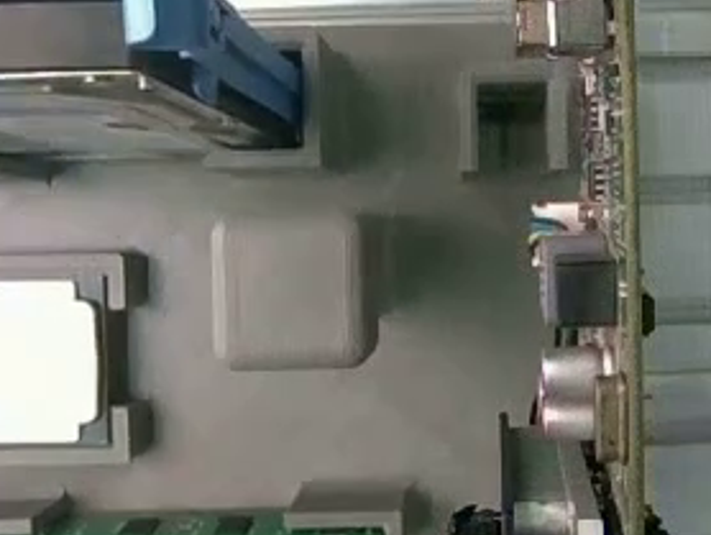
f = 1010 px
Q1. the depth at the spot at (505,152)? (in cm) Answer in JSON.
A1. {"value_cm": 30.0}

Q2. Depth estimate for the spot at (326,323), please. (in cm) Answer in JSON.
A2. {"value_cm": 18.8}

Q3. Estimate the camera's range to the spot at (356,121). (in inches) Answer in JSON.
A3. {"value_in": 12.8}

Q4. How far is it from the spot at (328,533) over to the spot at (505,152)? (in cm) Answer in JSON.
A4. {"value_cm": 12.8}

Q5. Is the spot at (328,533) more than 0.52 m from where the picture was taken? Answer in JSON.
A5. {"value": false}

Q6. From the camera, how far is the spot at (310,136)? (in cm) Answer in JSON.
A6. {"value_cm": 29.0}

